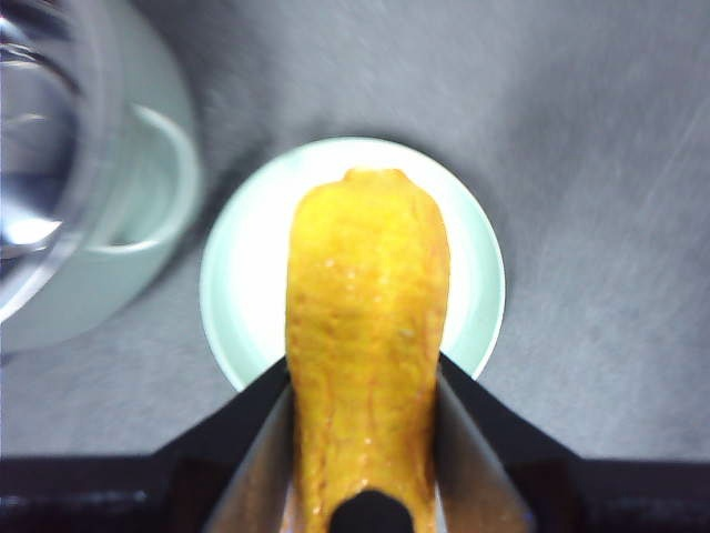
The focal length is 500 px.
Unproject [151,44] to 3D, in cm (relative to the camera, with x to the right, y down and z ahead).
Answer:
(-11.4, -11.8, 26.9)

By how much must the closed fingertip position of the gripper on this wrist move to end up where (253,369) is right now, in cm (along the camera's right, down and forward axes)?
(-7.5, 4.5, 20.8)

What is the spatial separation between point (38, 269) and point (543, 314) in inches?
11.89

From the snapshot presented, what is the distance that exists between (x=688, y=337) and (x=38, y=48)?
48.1cm

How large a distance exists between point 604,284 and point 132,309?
33.4cm

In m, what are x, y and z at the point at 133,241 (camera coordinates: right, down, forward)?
(-0.108, -0.011, 0.237)

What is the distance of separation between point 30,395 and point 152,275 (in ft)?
0.458

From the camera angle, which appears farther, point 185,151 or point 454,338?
point 454,338

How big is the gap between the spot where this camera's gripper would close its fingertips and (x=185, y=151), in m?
0.151

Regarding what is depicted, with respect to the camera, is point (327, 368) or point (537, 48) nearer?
point (327, 368)

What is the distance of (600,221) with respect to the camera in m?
0.353

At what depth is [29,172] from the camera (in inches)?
13.40

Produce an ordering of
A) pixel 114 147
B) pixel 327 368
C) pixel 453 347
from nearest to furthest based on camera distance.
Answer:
pixel 327 368 → pixel 114 147 → pixel 453 347

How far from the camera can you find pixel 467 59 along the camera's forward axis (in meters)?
0.351

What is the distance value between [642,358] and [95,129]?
363 mm

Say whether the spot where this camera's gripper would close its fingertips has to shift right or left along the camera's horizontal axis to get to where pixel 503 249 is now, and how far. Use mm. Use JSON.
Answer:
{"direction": "right", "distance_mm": 98}

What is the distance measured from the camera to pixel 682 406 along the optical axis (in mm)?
356

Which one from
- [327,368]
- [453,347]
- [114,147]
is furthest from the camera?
[453,347]

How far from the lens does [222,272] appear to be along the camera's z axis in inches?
13.21

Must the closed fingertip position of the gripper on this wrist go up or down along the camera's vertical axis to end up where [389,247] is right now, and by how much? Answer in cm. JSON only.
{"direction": "up", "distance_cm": 3.0}

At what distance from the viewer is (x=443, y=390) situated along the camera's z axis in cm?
10.7

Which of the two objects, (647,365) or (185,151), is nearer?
(185,151)

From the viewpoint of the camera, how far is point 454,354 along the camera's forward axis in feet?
1.139

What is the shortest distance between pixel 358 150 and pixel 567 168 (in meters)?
0.148

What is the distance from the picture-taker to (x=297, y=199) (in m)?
0.342

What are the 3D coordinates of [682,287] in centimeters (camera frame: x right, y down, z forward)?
(22.5, 1.6, 35.4)

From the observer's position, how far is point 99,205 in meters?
0.224
